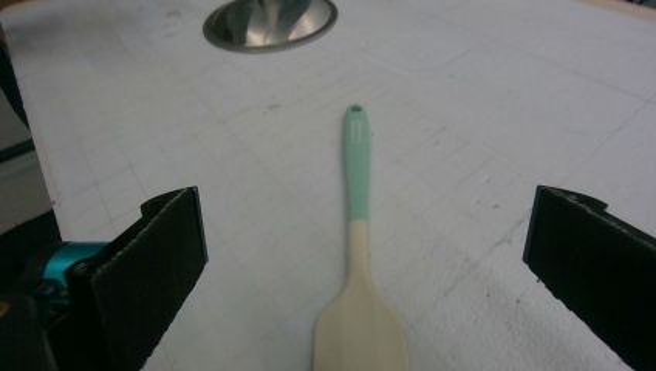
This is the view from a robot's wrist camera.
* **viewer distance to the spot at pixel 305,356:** 5.8 inches
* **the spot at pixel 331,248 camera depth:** 7.1 inches
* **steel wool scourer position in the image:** not found
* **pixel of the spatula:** 358,255
